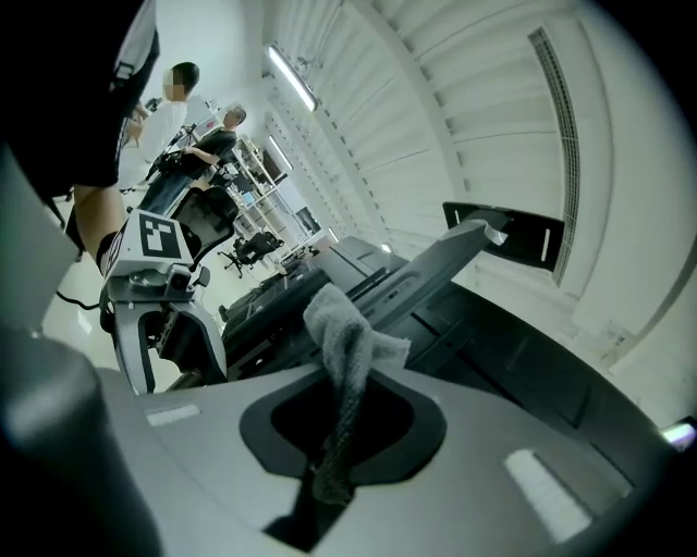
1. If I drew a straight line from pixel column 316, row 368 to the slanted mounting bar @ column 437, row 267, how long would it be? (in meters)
It's about 0.196 m.
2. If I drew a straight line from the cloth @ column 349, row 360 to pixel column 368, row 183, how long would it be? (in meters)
It's about 2.944 m.
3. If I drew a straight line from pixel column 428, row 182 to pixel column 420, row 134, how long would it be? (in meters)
It's about 0.505 m.
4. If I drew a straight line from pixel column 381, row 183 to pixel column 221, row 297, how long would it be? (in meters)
It's about 3.030 m.
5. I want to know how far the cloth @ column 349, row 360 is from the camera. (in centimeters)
About 8.4 cm from the camera.
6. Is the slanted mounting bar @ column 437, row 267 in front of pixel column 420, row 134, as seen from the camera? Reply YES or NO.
YES
